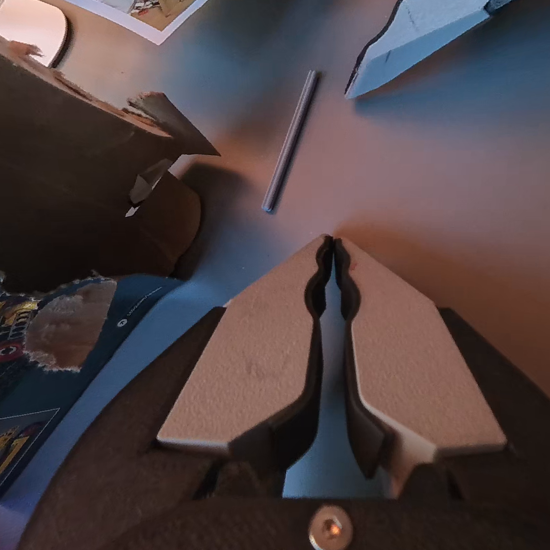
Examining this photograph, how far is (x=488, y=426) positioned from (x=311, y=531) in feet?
0.12

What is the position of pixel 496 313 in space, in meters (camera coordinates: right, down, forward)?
(0.080, 0.014, 0.120)

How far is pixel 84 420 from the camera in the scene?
18.8 centimetres

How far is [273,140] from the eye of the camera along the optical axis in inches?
7.07

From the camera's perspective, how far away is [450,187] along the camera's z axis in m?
0.14

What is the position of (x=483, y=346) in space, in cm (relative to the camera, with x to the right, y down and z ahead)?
(4.8, 1.6, 7.7)

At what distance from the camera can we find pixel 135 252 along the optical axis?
0.618 feet

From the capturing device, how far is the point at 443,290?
130 millimetres

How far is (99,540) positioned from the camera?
0.06 m

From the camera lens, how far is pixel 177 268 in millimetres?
186

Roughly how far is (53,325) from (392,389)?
10.9 cm

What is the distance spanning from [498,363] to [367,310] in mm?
33

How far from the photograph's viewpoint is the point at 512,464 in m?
0.06

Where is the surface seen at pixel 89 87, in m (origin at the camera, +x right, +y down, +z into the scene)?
(-0.109, -0.114, 0.246)

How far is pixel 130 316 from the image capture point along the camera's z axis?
0.18m
